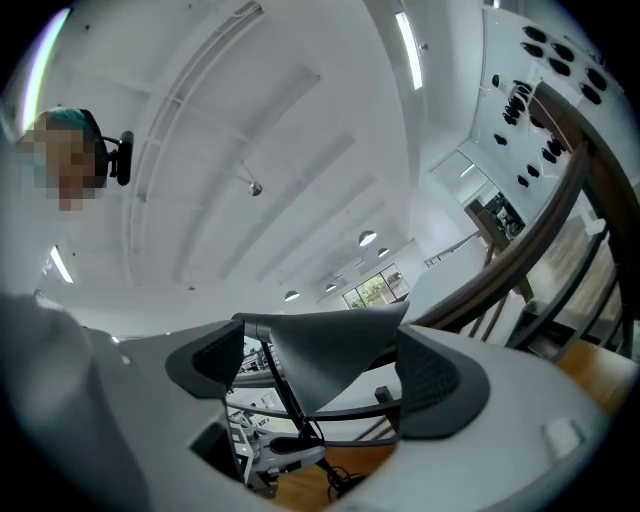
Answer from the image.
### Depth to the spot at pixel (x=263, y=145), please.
212.7 cm

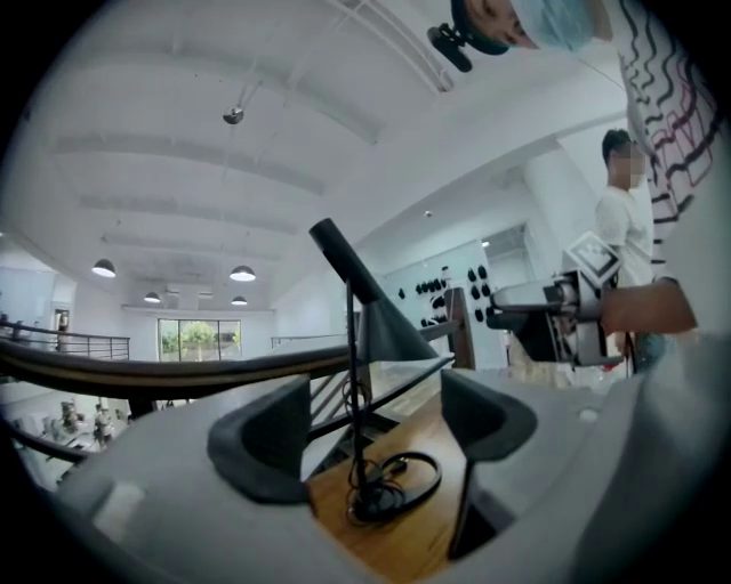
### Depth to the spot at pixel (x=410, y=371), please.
361.0 cm

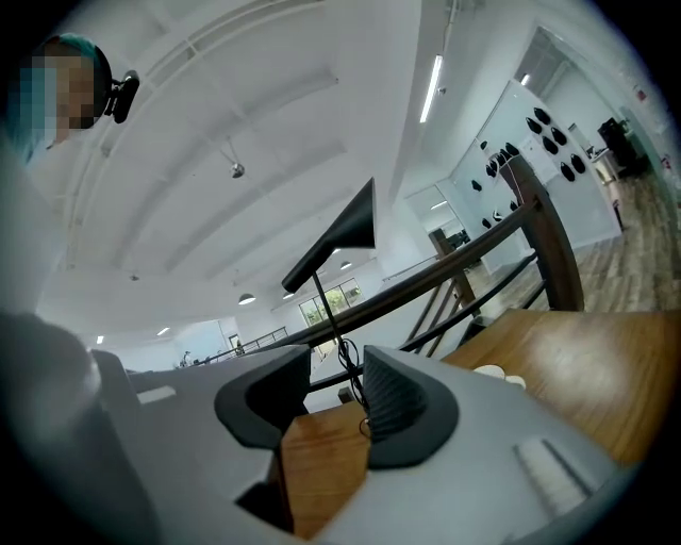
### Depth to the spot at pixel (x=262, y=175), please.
269.3 cm

